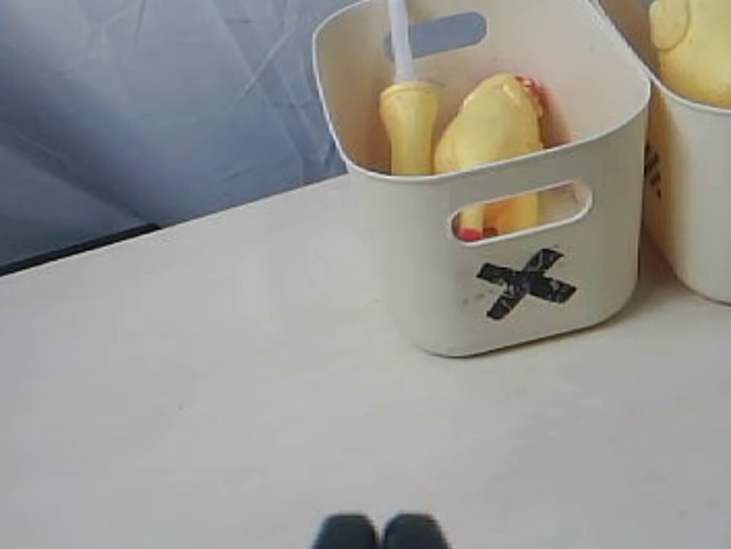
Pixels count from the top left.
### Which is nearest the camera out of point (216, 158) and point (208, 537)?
point (208, 537)

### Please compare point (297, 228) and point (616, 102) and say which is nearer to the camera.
point (616, 102)

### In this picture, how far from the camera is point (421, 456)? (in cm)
57.8 centimetres

